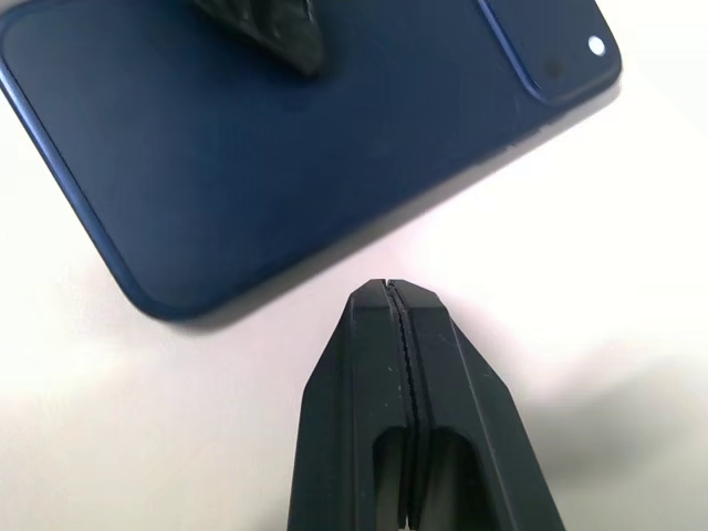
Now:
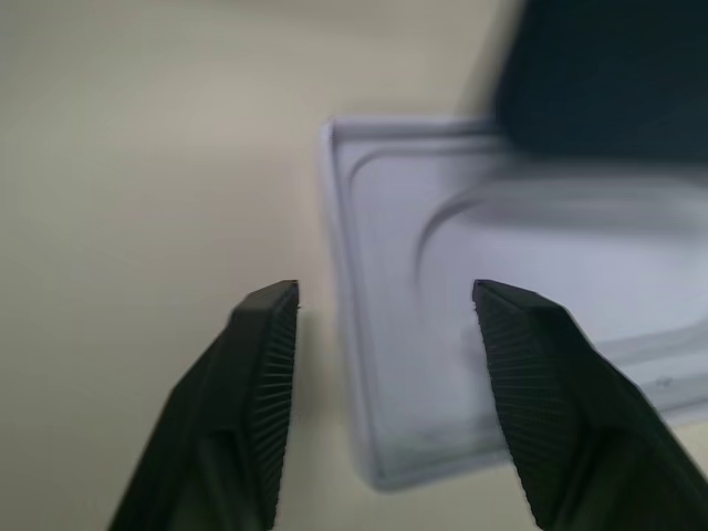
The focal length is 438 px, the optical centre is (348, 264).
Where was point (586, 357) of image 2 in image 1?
on the gripper
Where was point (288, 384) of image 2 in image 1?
on the gripper
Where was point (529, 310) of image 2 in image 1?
on the gripper
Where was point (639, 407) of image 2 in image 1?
on the gripper
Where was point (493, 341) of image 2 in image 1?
on the gripper
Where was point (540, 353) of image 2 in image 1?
on the gripper
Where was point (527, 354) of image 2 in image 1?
on the gripper
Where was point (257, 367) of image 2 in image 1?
on the gripper
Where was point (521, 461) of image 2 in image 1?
on the gripper
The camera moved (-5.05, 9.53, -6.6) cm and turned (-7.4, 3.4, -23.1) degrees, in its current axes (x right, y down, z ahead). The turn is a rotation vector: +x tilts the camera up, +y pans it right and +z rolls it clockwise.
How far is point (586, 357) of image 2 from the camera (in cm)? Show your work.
Same point in image 1: it moves with the camera, so can't triangulate
Depth: about 6.6 cm
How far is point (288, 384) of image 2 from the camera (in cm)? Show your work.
Same point in image 1: it moves with the camera, so can't triangulate
Depth: about 8.0 cm
